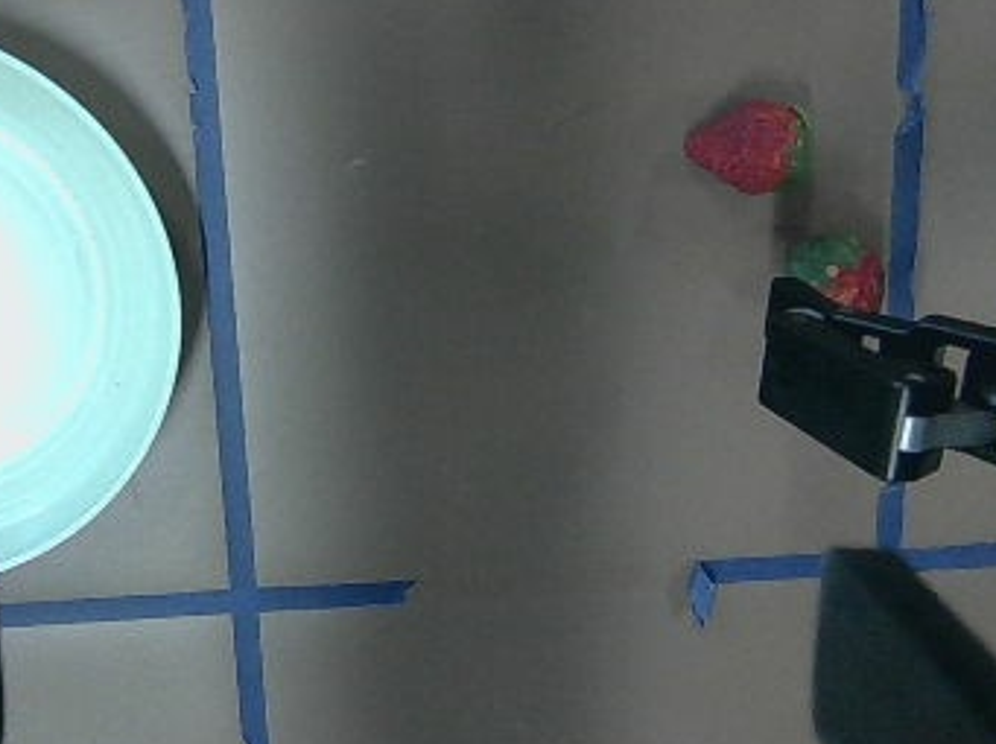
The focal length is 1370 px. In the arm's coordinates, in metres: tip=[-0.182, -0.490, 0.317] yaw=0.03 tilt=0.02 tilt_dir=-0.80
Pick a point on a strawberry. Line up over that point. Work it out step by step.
Strawberry: at (755, 147)
Going straight down, the gripper lands at: (351, 172)
Offset right in the picture ~ 0.128 m
Offset up in the picture ~ 0.010 m
Picture right, in the arm's axes = (cos(yaw), sin(yaw)) = (cos(0.03), sin(0.03)) = (1.000, 0.030)
Picture up, in the arm's axes = (-sin(yaw), cos(yaw)) = (-0.030, 1.000)
Move = offset right * picture right + offset up * picture up = 0.128 * (1.000, 0.030) + 0.010 * (-0.030, 1.000) = (0.128, 0.014) m
Goal = tip + move = (-0.182, -0.490) + (0.128, 0.014) = (-0.054, -0.476) m
Length of the move = sqrt(0.128**2 + 0.014**2) = 0.129 m
Lined up before moving (within 0.02 m)? 0.129 >= 0.02, so no
